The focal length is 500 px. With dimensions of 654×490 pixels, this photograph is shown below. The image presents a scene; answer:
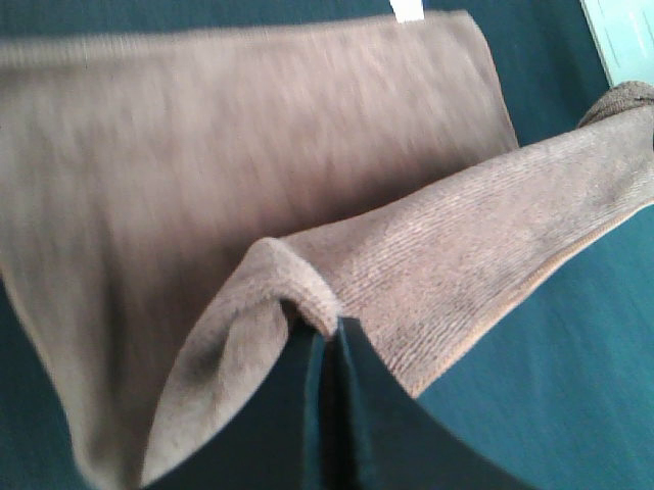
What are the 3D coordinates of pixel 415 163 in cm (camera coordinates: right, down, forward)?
(5.4, -3.6, 30.4)

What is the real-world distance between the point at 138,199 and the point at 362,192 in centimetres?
11.9

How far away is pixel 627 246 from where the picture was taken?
42.5 cm

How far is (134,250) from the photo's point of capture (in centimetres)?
20.6

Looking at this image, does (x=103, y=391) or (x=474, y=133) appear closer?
(x=103, y=391)

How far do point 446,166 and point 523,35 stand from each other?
162 mm

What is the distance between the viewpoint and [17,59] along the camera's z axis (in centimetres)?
19.7

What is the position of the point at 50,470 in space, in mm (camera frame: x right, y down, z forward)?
(-95, 86, 177)

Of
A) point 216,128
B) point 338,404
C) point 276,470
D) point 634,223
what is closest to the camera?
point 276,470

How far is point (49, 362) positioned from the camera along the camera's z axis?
18.3cm

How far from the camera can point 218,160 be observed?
9.20 inches

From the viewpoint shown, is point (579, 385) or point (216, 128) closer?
point (216, 128)

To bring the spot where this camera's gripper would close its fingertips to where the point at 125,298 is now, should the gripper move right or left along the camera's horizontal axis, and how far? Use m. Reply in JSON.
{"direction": "left", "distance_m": 0.079}

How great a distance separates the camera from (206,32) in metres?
0.244

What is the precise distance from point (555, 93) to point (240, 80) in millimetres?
282

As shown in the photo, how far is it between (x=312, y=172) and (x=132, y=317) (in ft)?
0.369

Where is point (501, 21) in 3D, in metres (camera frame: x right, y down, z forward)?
(0.134, -0.153, 0.387)

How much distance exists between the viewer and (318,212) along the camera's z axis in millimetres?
258

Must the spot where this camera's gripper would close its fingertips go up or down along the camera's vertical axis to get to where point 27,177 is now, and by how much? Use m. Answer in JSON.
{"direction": "up", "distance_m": 0.049}

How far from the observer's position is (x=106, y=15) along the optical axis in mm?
220

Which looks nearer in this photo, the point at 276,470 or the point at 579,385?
the point at 276,470

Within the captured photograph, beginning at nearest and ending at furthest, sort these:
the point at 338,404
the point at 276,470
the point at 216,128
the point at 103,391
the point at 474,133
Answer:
the point at 276,470, the point at 338,404, the point at 103,391, the point at 216,128, the point at 474,133

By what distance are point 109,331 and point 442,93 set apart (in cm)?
24.5

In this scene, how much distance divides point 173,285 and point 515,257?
147mm

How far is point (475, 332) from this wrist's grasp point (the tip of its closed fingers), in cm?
9.2

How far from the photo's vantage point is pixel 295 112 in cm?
26.4

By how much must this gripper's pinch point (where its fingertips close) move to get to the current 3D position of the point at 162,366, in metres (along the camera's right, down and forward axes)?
(-0.064, 0.026, 0.081)
